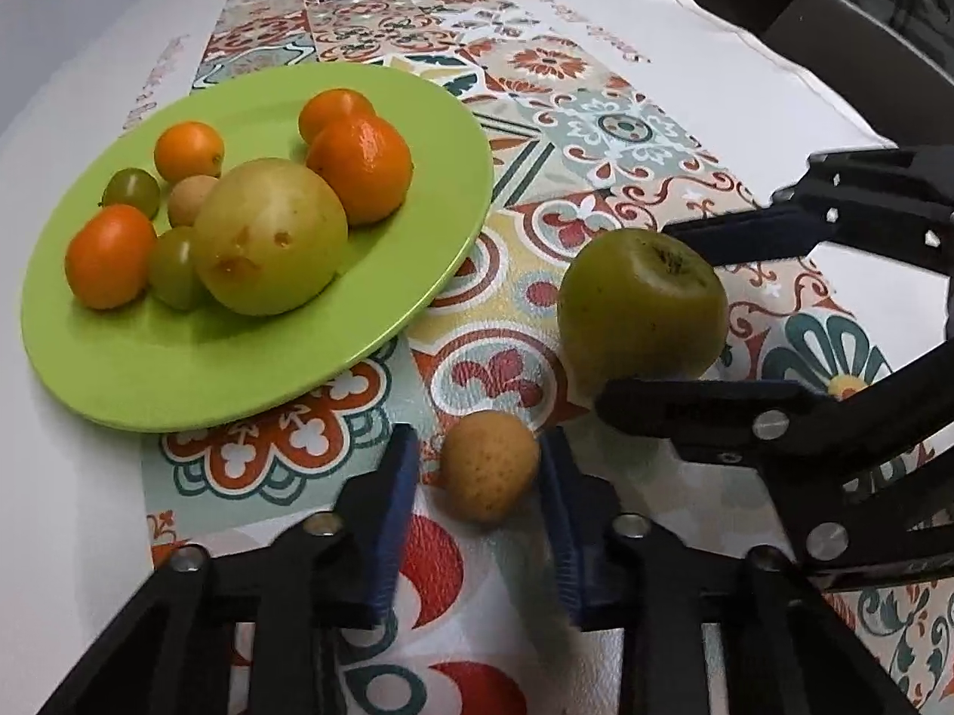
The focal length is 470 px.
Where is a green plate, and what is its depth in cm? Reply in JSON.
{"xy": [130, 359], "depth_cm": 12.3}
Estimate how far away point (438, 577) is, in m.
0.108
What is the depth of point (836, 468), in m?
0.065
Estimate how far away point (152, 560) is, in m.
0.100
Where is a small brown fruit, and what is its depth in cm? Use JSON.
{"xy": [490, 465], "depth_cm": 10.5}
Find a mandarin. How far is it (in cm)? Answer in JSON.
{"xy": [358, 167], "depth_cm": 14.6}
